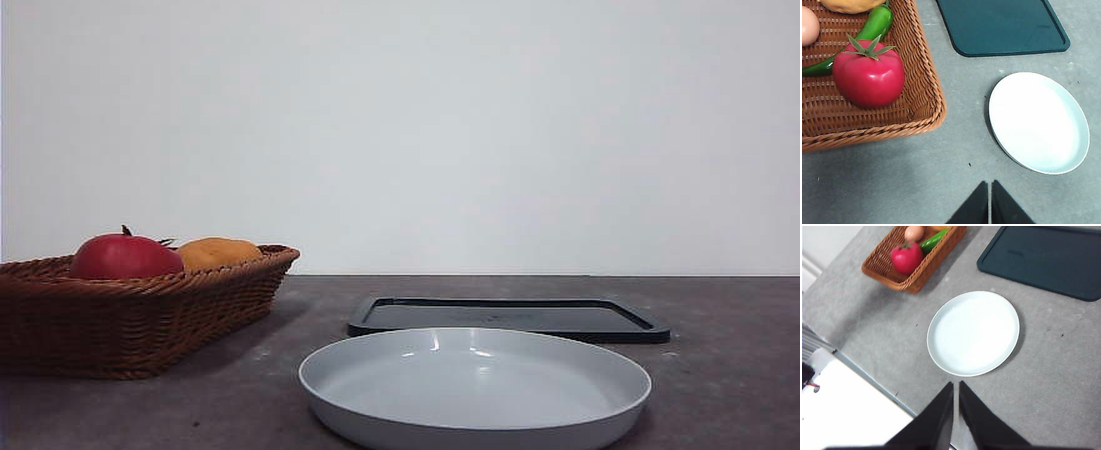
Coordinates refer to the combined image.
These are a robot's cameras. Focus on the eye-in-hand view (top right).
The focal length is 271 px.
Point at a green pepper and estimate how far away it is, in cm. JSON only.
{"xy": [869, 28], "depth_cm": 37.3}
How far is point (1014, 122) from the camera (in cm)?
44.1
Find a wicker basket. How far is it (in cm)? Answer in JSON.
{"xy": [923, 108], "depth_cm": 35.3}
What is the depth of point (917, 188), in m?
0.343
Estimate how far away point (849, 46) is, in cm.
31.7
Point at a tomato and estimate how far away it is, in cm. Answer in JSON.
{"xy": [869, 75], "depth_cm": 29.6}
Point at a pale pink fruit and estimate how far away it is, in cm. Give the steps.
Location: (805, 25)
Edges: (807, 7), (807, 45)
Apparent size = 45 − 7 = 38 px
Real size ≈ 4.8 cm
Depth = focal length × real size ÷ apparent size = 271 × 4.8 ÷ 38 = 34.2 cm
